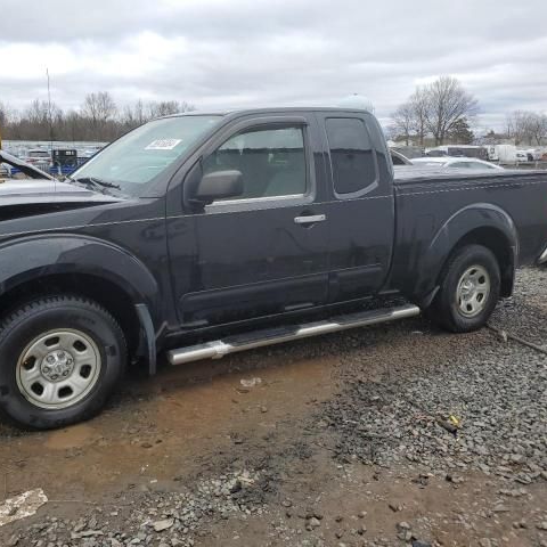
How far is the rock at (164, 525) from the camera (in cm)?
260.2
